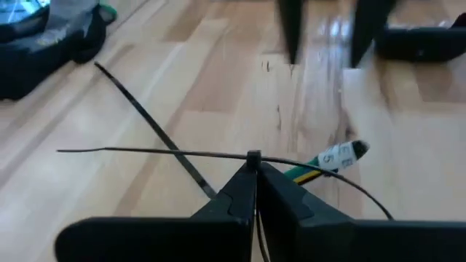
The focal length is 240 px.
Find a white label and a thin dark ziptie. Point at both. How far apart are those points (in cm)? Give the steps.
White label: at (337, 159), depth ≈ 11.4 cm
Thin dark ziptie: at (196, 175), depth ≈ 15.6 cm
Offset across the image ≈ 7.7 cm
Depth offset = 15.6 − 11.4 = 4.2 cm
Distance = √(offset across the image² + depth offset²) = √(7.7² + 4.2²) = 8.8 cm
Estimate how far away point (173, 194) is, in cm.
15.0
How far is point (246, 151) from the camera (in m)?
0.162
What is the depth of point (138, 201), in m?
0.151
